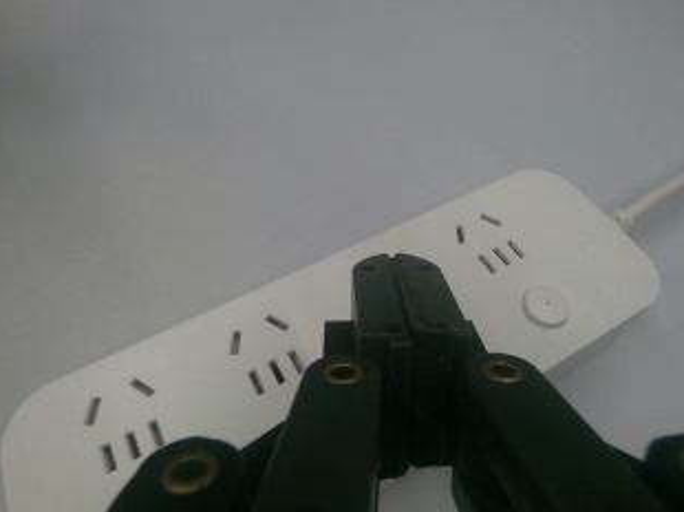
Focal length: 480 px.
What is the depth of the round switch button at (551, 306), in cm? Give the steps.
Real span ~ 1.4 cm
Edges: (524, 306), (568, 306)
Span in the image = 568 - 524 = 44 px
Distance = focal length * real span / span in the image = 480 * 1.4 / 44 = 15.3 cm
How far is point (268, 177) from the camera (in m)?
0.223
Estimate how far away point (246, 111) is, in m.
0.248
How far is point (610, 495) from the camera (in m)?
0.047
